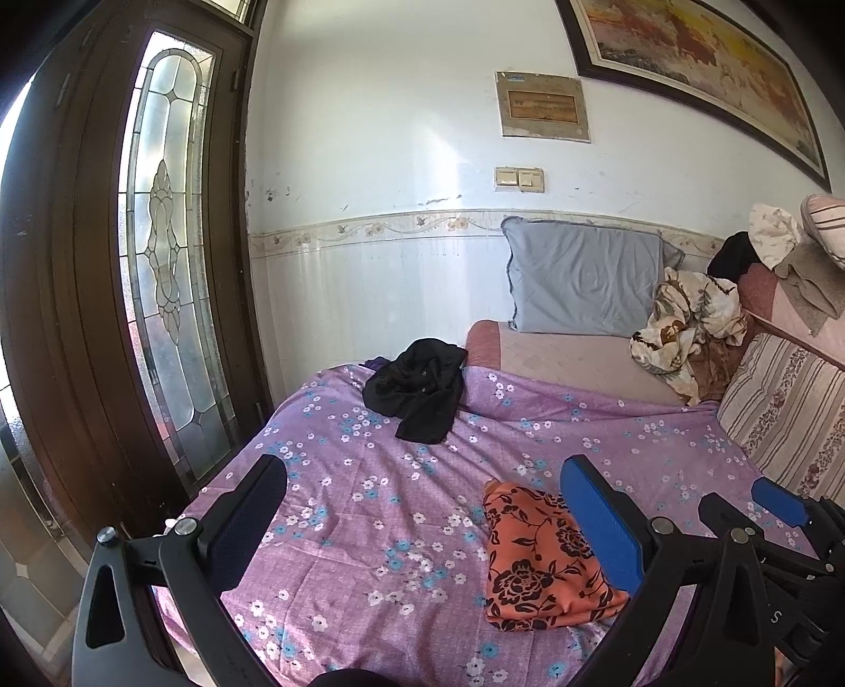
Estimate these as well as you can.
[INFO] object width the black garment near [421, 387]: 26.6 centimetres
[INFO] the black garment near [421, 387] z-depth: 90.3 centimetres
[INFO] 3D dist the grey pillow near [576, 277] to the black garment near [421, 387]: 59.4 centimetres
